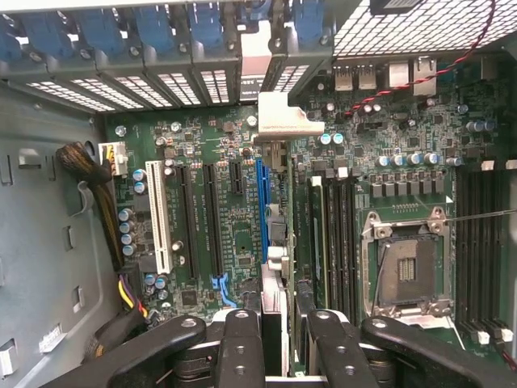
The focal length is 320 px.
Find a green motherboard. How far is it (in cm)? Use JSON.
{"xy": [219, 242], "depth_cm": 25.0}
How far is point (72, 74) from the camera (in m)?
0.14
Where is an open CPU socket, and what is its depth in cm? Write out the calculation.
Pixel: (409, 270)
Edges: (404, 220), (408, 315)
Apparent size = sqrt((408 - 404)**2 + (315 - 220)**2) = 95 px
Actual size ~ 8.1 cm
Depth = focal length * actual size / apparent size = 320 * 8.1 / 95 = 27.3 cm
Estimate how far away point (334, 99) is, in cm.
24.6
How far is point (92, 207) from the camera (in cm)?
22.2
